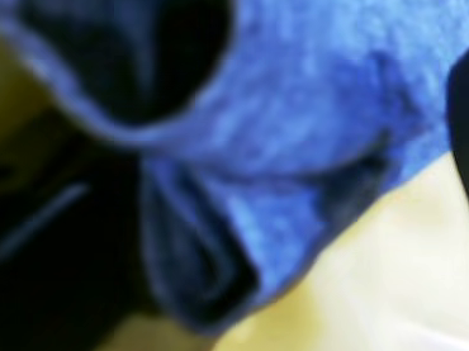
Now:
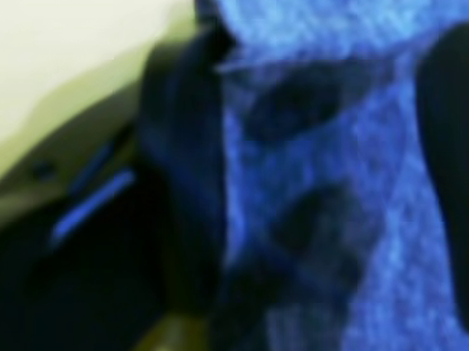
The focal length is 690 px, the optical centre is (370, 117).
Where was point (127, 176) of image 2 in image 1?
on the gripper
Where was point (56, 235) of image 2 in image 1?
on the gripper
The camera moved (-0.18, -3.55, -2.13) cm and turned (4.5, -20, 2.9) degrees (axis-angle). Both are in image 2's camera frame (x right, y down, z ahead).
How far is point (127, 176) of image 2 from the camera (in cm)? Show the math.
In image 1: it moves with the camera, so can't triangulate
Depth ≈ 8.5 cm
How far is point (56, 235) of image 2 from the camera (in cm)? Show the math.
In image 1: it moves with the camera, so can't triangulate
Depth ≈ 7.4 cm
